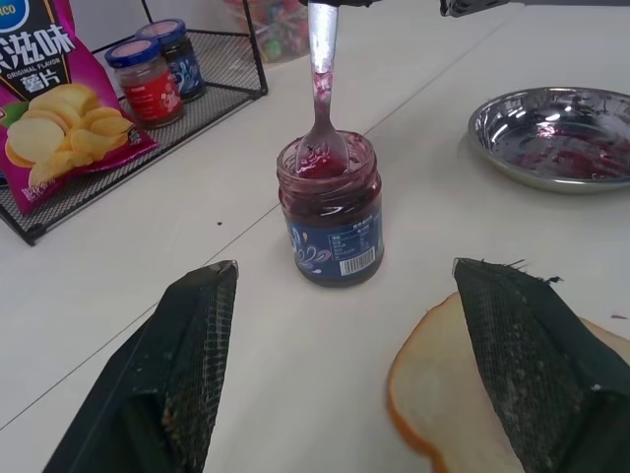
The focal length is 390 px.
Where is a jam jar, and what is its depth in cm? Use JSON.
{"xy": [331, 210], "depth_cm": 19.5}
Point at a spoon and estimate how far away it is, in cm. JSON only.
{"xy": [321, 94], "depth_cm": 19.4}
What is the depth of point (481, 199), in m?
0.28
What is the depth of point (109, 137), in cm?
35.9
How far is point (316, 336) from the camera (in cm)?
21.5
